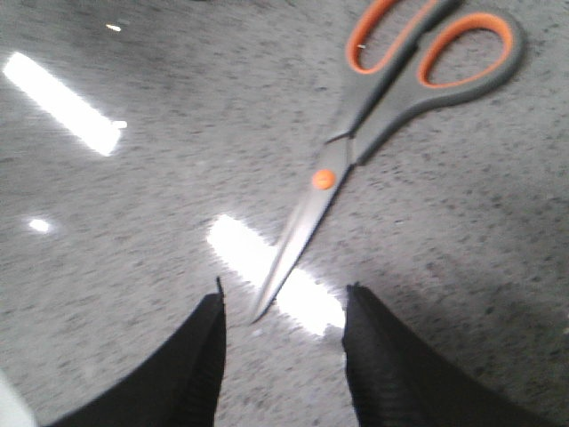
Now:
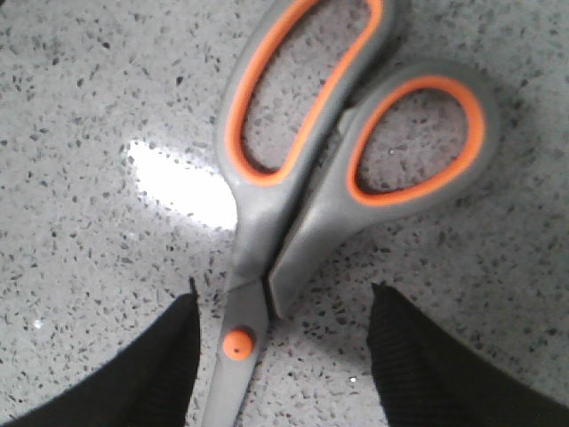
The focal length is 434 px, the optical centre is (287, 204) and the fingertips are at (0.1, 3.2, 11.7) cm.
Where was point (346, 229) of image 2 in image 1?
[412, 104]
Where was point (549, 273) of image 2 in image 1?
[557, 156]
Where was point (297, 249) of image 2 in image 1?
[376, 115]
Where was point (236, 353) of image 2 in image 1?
[321, 186]
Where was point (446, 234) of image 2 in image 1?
[482, 123]
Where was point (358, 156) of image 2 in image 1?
[428, 61]
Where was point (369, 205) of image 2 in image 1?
[429, 88]
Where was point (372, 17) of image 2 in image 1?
out of view
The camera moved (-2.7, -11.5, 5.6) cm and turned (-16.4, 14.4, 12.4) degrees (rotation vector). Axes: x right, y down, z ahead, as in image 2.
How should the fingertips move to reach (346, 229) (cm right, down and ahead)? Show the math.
Match in image 1: (412, 104)
Lens distortion: small
Corrected for the turn = (412, 104) rotated by (16.4, -14.4, -12.4) degrees = (267, -49)
Shift in y = -49 - 229 = -278 px
Pixels from centre = -49 - 204 = -253 px
Depth = (focal length × move down - pixels from centre × move ahead) / shift = (434 × (-11.5) - (-253) × 5.6) / (-278) = (-4991 - (-1416.8)) / (-278) = -3574.2 / (-278) = 12.9 cm
Right of the camera = (x - centre x) × depth / focal length = (346 - 287) × 12.9 / 434 = 1.8 cm
Down from the camera = (y - centre y) × depth / focal length = (229 - 204) × 12.9 / 434 = 0.7 cm
From the fingertips = (right, down, depth) - fingertips = (1.8, 0.7, 12.9) - (0.1, 3.2, 11.7) = (1.7, -2.5, 1.2) cm
Would closing now pinch that exact spot? no
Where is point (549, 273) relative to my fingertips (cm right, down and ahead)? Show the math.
Match in image 1: (557, 156)
Lens distortion: small
Corrected for the turn = (557, 156) rotated by (16.4, -14.4, -12.4) degrees = (412, -10)
Shift in y = -10 - 273 = -283 px
Pixels from centre = -10 - 204 = -214 px
Depth = (focal length × move down - pixels from centre × move ahead) / shift = (434 × (-11.5) - (-214) × 5.6) / (-283) = (-4991 - (-1198.4)) / (-283) = -3792.6 / (-283) = 13.4 cm
Right of the camera = (x - centre x) × depth / focal length = (549 - 287) × 13.4 / 434 = 8.1 cm
Down from the camera = (y - centre y) × depth / focal length = (273 - 204) × 13.4 / 434 = 2.1 cm
From the fingertips = (right, down, depth) - fingertips = (8.1, 2.1, 13.4) - (0.1, 3.2, 11.7) = (8.0, -1.1, 1.7) cm
Would closing now pinch that exact spot? no
